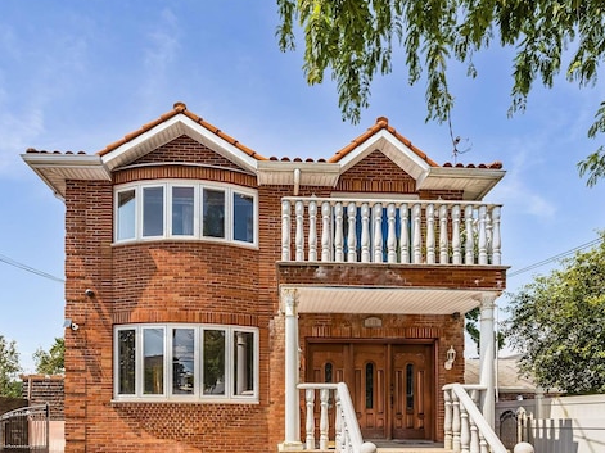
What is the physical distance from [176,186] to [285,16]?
6351 mm

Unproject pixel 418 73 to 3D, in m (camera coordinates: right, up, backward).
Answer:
(1.05, 1.39, -5.95)

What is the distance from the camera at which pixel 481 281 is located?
35.3ft

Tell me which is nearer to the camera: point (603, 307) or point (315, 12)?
point (315, 12)

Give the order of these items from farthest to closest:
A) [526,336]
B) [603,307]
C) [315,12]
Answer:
[526,336] > [603,307] > [315,12]

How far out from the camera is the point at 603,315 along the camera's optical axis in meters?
17.7

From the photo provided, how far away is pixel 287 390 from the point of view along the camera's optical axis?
35.9ft

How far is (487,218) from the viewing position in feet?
35.9

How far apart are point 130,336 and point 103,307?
75 cm

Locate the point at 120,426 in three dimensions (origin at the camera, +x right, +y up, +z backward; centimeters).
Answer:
(-325, -357, -1148)

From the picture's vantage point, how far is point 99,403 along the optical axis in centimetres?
1158

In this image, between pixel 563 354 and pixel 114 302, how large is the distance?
12930mm

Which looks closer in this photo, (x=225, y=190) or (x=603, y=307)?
(x=225, y=190)

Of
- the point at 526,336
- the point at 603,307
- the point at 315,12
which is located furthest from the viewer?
the point at 526,336

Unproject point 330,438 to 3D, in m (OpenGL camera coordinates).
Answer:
(0.53, -4.01, -12.22)

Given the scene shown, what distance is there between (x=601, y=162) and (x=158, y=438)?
8.63m

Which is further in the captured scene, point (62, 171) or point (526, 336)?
point (526, 336)

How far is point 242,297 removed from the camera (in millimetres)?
12097

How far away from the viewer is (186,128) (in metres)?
12.2

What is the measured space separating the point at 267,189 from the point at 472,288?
4.28 meters

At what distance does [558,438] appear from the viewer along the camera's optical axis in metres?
12.0

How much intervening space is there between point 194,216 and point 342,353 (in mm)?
3887

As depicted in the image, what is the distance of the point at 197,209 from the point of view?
11929 millimetres
